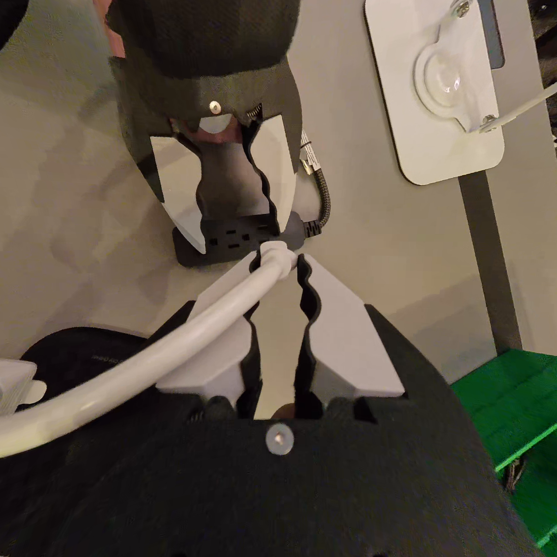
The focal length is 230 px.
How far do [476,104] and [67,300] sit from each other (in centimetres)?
50.2

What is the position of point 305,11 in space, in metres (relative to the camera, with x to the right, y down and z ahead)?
(0.029, -0.284, 0.249)

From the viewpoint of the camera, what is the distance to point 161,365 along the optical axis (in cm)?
6.2

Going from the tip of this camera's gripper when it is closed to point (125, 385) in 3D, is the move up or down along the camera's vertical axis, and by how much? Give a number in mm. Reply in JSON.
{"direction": "down", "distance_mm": 41}

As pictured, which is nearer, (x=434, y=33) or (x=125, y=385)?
(x=125, y=385)

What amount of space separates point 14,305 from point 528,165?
0.614 m

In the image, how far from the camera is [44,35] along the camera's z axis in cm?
19.7

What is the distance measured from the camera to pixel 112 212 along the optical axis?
0.695 ft

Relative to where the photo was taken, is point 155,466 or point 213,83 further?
point 213,83

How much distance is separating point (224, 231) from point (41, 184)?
158mm

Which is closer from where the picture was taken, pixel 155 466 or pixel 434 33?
pixel 155 466

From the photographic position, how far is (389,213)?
0.279 meters

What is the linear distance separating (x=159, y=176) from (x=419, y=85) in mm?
315

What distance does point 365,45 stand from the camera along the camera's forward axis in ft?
0.872

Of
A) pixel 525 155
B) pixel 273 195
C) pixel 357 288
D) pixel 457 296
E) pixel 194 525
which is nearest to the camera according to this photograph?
pixel 194 525

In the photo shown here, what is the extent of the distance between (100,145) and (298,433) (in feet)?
0.897

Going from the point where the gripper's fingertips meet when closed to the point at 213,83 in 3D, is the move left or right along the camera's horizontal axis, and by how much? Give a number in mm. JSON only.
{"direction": "left", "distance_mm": 35}

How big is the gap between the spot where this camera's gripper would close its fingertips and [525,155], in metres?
0.416

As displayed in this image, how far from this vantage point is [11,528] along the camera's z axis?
0.181 m

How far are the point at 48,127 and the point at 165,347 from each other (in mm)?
259

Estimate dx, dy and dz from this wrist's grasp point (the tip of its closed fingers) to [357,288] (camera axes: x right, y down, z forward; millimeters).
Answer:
(91, 26, 119)

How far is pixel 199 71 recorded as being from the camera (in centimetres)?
6.2

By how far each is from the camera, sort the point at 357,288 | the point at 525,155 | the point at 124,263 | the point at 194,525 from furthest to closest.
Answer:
the point at 525,155, the point at 357,288, the point at 124,263, the point at 194,525

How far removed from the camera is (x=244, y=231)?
216 mm

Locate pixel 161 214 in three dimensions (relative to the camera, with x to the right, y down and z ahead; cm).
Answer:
(-11.1, -6.1, 22.1)

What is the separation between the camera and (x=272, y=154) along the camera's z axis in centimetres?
16.0

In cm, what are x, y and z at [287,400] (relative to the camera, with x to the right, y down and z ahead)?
(1.0, 13.3, 25.5)
